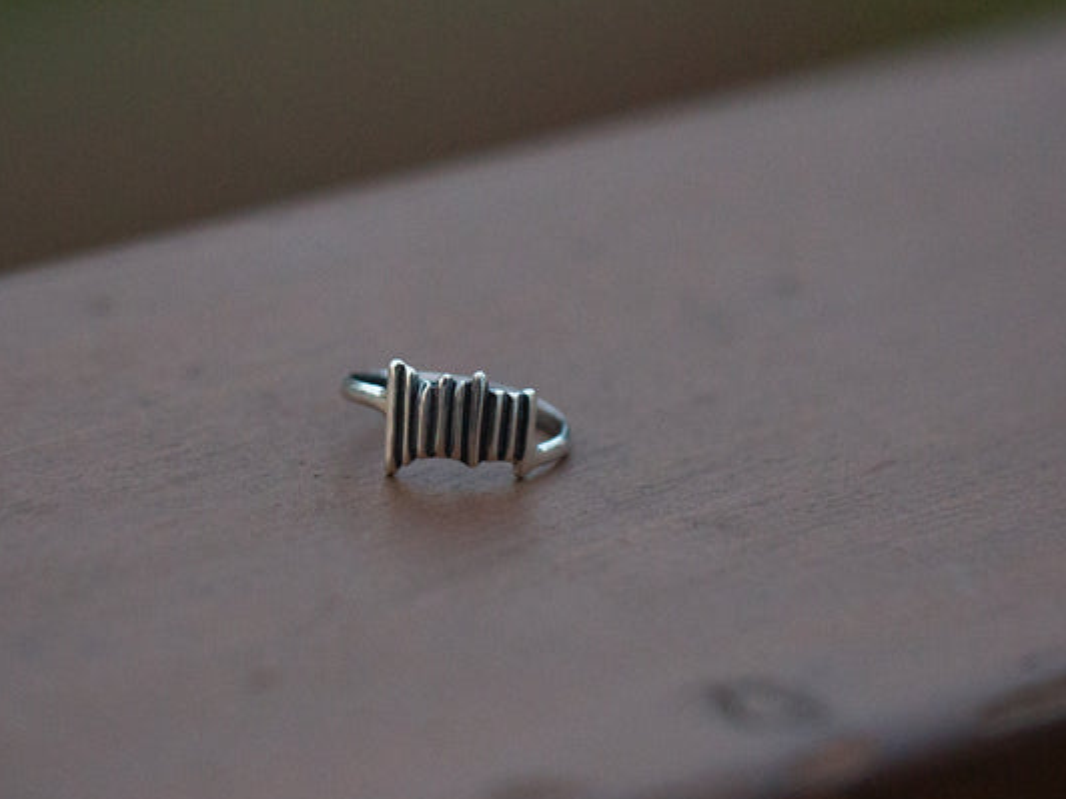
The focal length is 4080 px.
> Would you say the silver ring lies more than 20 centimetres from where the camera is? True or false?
true
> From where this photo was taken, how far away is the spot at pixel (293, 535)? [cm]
That's 35 centimetres.
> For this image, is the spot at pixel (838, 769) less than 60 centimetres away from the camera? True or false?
true
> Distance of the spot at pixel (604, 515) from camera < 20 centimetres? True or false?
false
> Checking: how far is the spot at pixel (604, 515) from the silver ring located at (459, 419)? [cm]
Somewhere around 2 centimetres.
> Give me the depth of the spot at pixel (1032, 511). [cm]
Maybe 35 centimetres.
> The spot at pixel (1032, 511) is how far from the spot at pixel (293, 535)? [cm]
Close to 6 centimetres.
